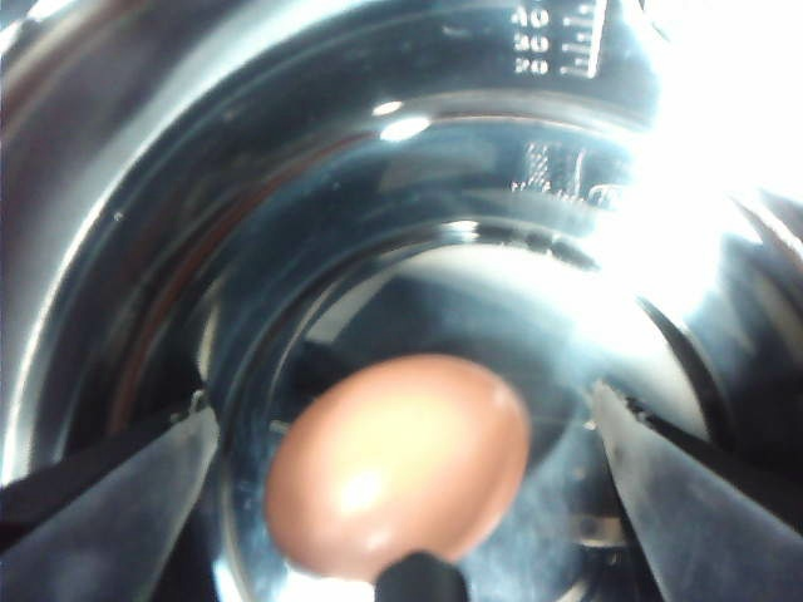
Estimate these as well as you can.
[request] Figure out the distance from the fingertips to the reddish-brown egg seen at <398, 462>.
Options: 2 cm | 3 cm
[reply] 3 cm
